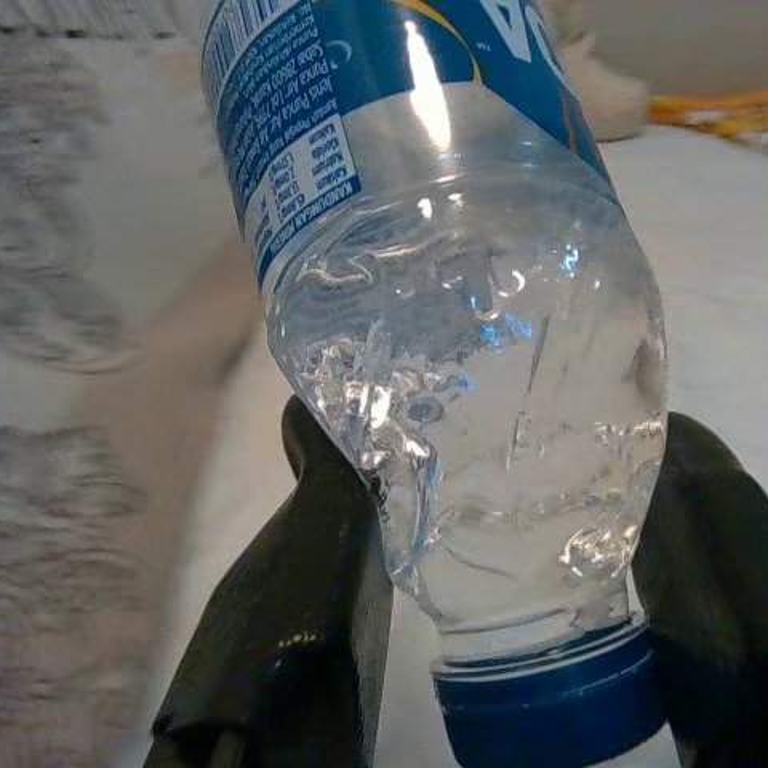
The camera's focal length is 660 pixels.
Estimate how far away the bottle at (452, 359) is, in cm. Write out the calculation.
True span ~ 5.1 cm
Edge pixels: (317, 418), (651, 274)
Apparent span = sqrt((651 - 317)**2 + (418 - 274)**2) = 364 px
Distance from the camera = focal length * true span / apparent span = 660 * 5.1 / 364 = 9.2 cm
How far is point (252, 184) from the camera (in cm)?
10.4
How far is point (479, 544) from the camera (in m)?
0.078
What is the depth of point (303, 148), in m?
0.097
